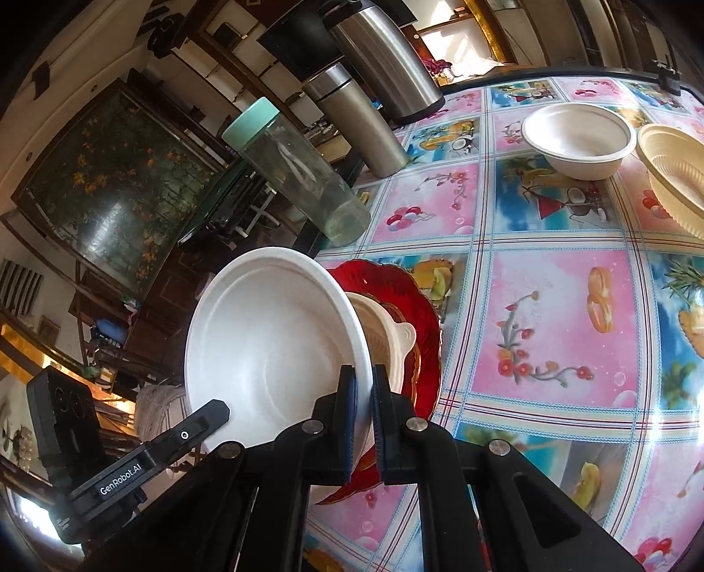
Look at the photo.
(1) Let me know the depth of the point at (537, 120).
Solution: Approx. 197 millimeters
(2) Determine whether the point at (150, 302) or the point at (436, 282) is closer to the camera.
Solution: The point at (436, 282)
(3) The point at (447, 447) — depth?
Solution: Approx. 65 millimeters
